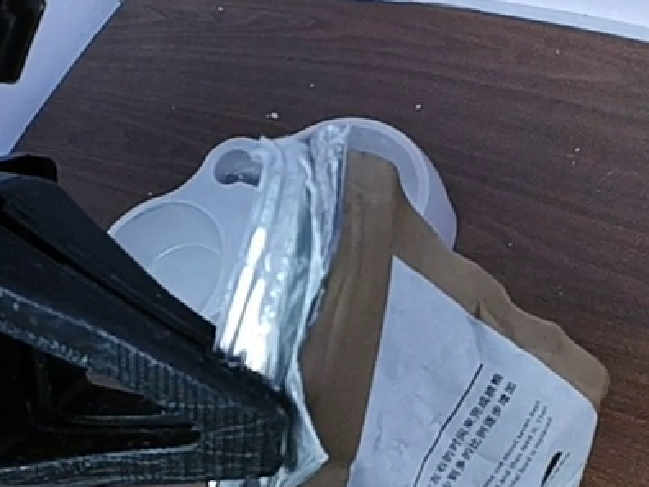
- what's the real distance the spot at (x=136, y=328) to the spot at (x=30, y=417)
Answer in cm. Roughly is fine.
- About 4 centimetres
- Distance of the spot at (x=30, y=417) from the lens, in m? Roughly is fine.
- About 0.10 metres
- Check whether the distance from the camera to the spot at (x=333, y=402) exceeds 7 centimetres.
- Yes
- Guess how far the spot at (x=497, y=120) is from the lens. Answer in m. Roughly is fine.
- About 0.45 metres
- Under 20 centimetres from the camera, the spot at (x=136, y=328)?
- Yes
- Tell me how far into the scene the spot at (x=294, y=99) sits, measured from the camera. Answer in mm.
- About 523 millimetres
